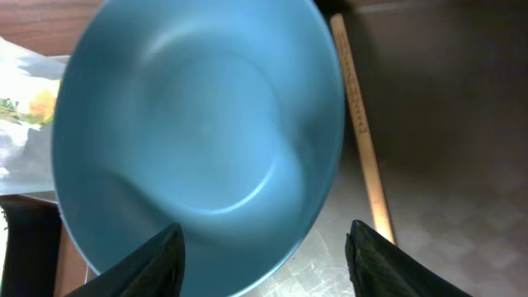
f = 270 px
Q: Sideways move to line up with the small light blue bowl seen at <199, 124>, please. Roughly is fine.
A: left by 5 centimeters
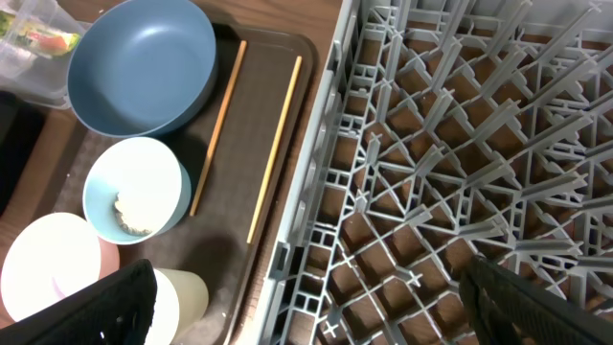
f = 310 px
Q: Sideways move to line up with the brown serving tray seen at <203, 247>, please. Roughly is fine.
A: left by 12 centimeters
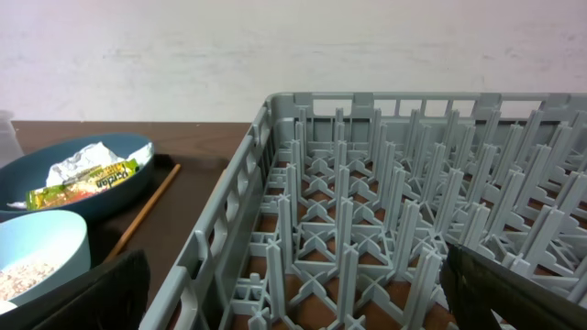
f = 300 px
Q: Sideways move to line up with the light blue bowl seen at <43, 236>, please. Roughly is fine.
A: left by 26 centimeters
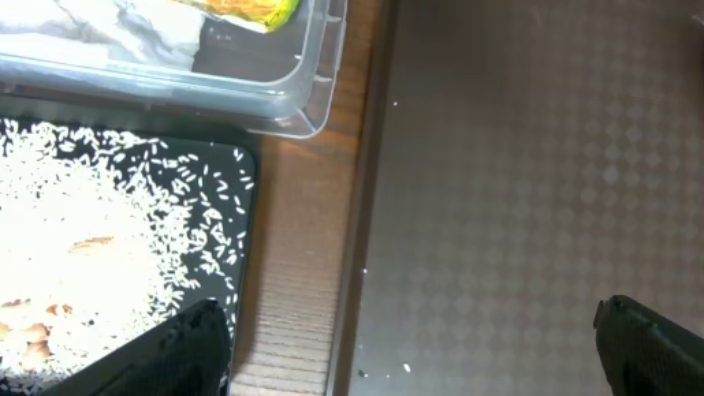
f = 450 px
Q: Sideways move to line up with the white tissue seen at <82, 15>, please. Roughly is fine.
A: left by 20 centimeters
